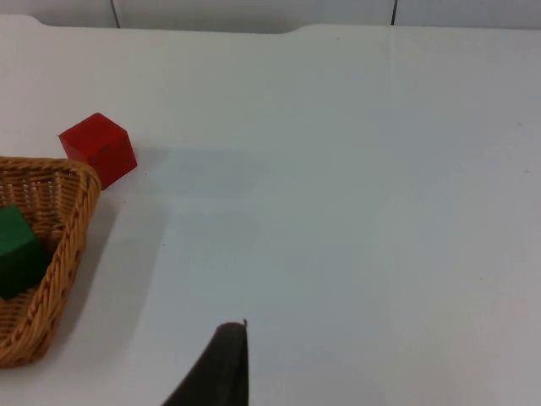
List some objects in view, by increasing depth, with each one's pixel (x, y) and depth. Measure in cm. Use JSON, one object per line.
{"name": "wicker basket", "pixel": [57, 198], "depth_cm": 48.3}
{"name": "red block", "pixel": [97, 141], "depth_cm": 51.3}

